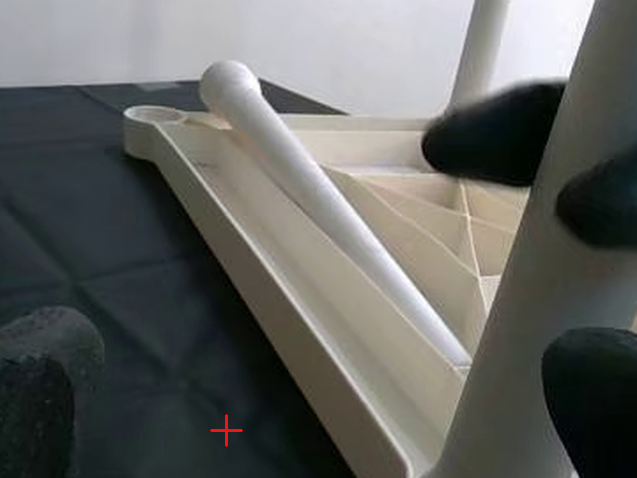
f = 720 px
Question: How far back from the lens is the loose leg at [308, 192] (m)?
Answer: approximately 0.41 meters

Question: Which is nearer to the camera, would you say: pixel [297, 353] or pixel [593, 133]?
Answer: pixel [593, 133]

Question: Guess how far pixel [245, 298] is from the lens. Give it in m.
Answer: approximately 0.36 meters

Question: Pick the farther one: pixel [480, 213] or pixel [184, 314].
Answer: pixel [480, 213]

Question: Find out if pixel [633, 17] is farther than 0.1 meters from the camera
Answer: yes

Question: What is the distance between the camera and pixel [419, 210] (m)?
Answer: approximately 0.43 meters

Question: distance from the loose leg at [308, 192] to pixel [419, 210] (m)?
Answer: approximately 0.07 meters

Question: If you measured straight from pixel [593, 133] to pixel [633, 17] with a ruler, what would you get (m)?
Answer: approximately 0.02 meters

